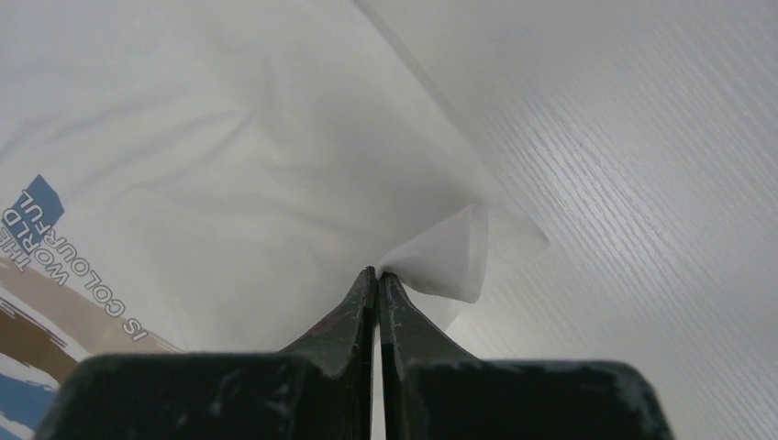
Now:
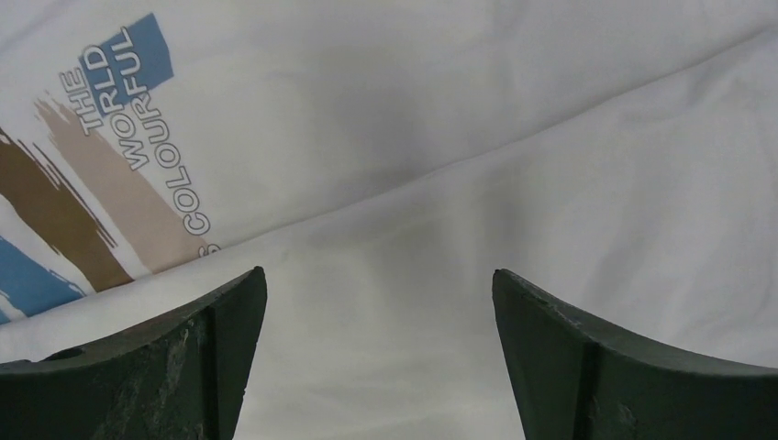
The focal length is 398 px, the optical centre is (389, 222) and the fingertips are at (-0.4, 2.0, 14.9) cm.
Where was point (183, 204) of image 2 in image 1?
[101, 297]
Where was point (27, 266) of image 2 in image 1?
[10, 384]
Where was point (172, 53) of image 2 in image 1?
[60, 196]
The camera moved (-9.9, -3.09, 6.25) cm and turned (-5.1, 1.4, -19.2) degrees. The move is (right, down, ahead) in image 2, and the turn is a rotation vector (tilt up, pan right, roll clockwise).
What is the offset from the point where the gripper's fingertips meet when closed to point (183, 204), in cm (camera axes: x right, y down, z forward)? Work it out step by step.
Match in image 1: (101, 297)
Lens distortion: small
Without the rotation = (101, 297) rotated by (5.1, -1.4, 19.2) degrees = (84, 161)
Disparity in x = 84 - 183 = -99 px
Pixels from centre = 84 - 389 = -305 px
Depth = (focal length · move right - pixels from centre · move ahead) / disparity = (398 · (-9.9) - (-305) · 6.25) / (-99) = (-3940.2 - (-1906.25)) / (-99) = -2033.95 / (-99) = 20.5 cm
Right of the camera = (x - centre x) · depth / focal length = (183 - 389) · 20.5 / 398 = -10.6 cm
Down from the camera = (y - centre y) · depth / focal length = (204 - 222) · 20.5 / 398 = -0.9 cm
From the fingertips = (right, down, depth) - fingertips = (-10.6, -0.9, 20.5) - (-0.4, 2.0, 14.9) = (-10.2, -2.9, 5.6) cm
Between the fingers? no
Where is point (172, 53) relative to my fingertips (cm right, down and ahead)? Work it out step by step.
Match in image 1: (60, 196)
Lens distortion: small
Without the rotation = (60, 196) rotated by (5.1, -1.4, 19.2) degrees = (70, 46)
Disparity in x = 70 - 172 = -102 px
Pixels from centre = 70 - 389 = -319 px
Depth = (focal length · move right - pixels from centre · move ahead) / disparity = (398 · (-9.9) - (-319) · 6.25) / (-102) = (-3940.2 - (-1993.75)) / (-102) = -1946.45 / (-102) = 19.1 cm
Right of the camera ≈ -10.6 cm
Down from the camera ≈ -8.2 cm
From the fingertips = (right, down, depth) - fingertips = (-10.6, -8.2, 19.1) - (-0.4, 2.0, 14.9) = (-10.2, -10.2, 4.2) cm
Between the fingers? no
